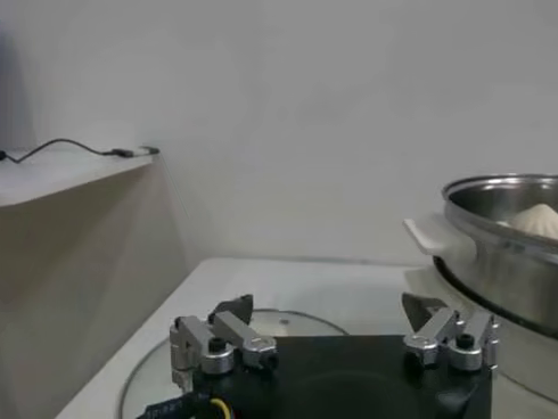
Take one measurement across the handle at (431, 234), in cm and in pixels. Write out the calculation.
Physical size ≈ 5.6 cm
Opposite edges: (408, 232), (470, 238)
Size in the image = √((470 − 408)² + (238 − 232)²) = 62 px
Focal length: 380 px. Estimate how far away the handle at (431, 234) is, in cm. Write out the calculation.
Distance = focal length × physical size ÷ size in the image = 380 × 5.6 ÷ 62 = 34.3 cm
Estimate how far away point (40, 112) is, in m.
0.73
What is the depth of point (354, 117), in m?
0.67
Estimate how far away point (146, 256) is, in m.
0.80
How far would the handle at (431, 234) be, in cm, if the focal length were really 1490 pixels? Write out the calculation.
Distance = focal length × physical size ÷ size in the image = 1490 × 5.6 ÷ 62 = 134.6 cm
